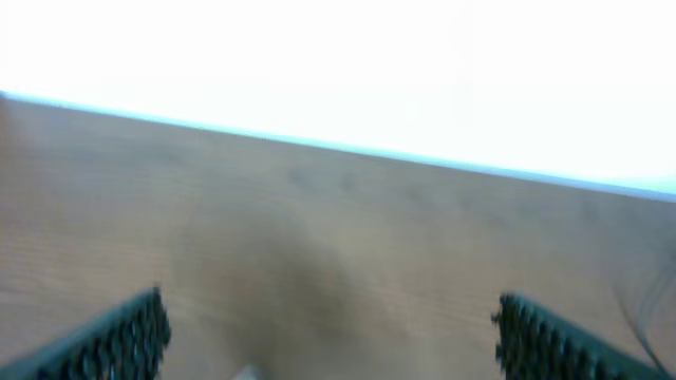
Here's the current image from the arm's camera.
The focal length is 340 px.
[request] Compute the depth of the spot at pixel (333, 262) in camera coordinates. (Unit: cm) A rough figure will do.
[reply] approx. 44 cm
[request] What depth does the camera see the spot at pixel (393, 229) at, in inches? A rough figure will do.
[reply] approx. 20 in
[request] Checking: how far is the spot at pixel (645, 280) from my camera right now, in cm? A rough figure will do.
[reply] approx. 51 cm
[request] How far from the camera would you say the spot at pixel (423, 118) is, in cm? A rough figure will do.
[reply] approx. 62 cm
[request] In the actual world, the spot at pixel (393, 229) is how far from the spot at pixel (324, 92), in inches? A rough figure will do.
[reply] approx. 10 in
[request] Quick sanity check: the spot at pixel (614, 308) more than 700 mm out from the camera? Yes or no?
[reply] no
